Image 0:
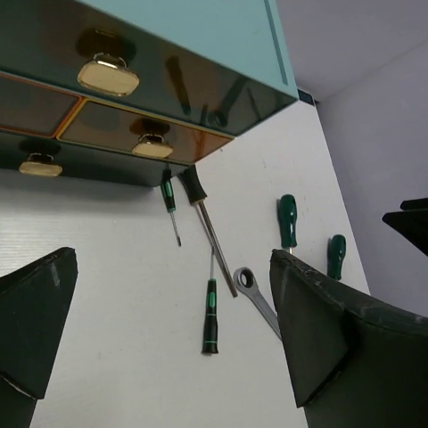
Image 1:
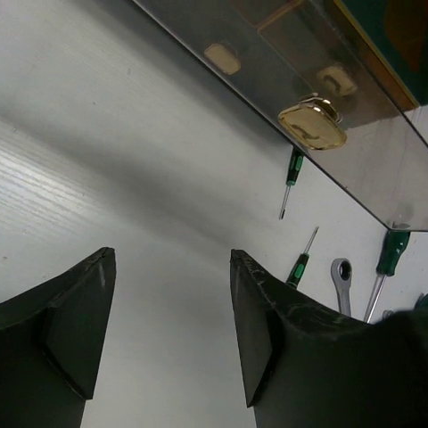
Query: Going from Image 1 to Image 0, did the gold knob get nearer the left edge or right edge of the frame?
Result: Left edge.
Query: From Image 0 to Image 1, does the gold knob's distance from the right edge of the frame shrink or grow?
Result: Shrink.
